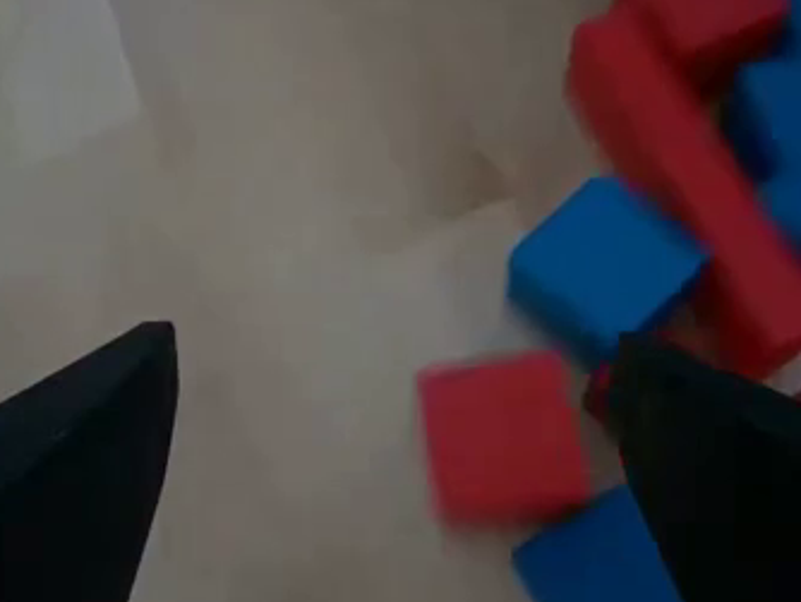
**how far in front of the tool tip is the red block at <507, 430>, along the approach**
Approx. 1.4 inches.

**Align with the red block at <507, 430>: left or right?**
My answer: right.

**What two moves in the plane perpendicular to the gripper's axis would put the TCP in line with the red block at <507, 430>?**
You'd move 1.1 inches to the right and 1.4 inches down.

